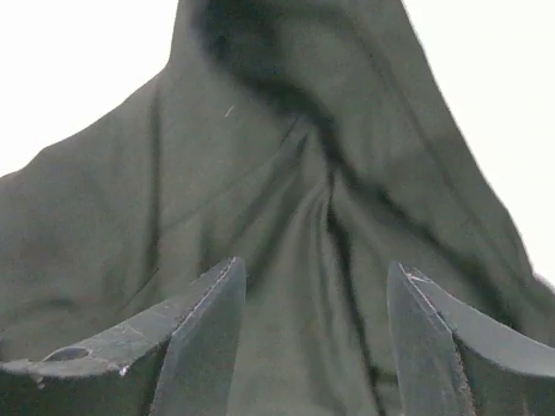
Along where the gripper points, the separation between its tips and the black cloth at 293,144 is 8.2 cm.
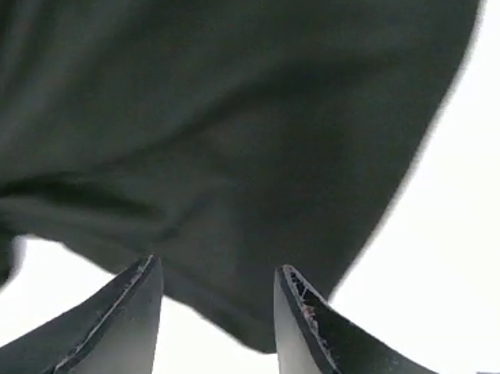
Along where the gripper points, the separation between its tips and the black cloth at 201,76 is 7.8 cm.
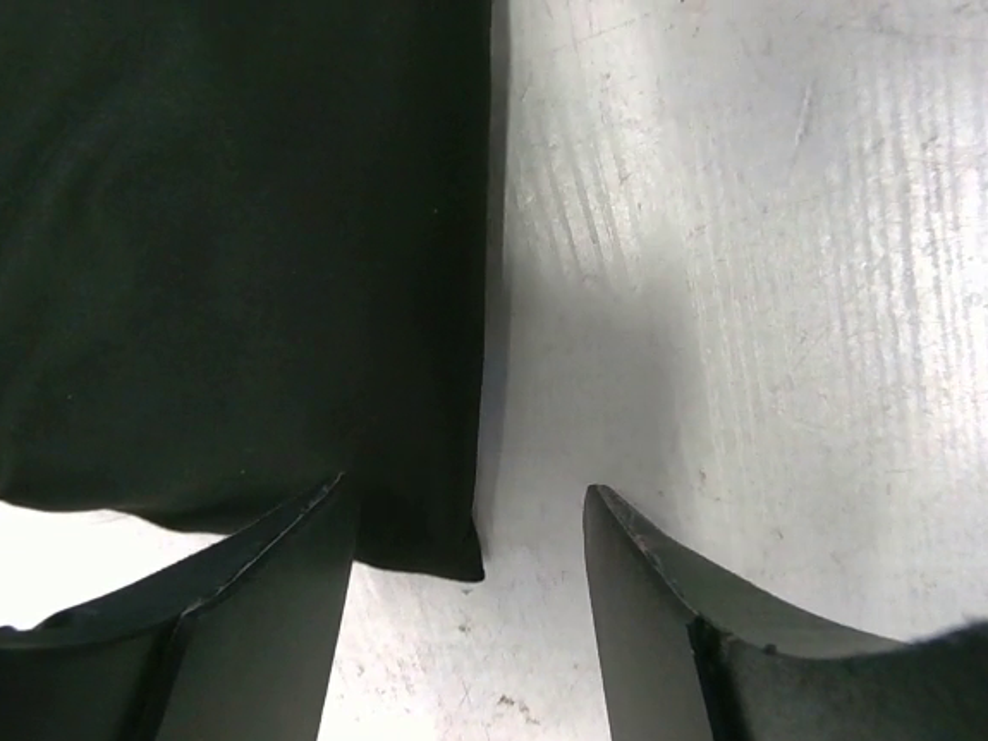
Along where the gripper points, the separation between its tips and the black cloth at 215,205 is 5.1 cm.
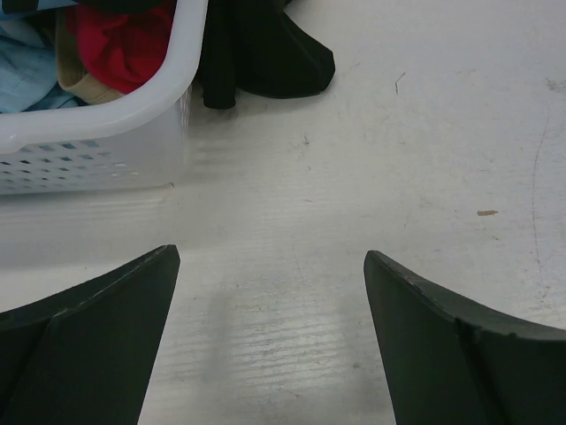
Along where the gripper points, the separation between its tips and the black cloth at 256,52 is 14.2 cm.
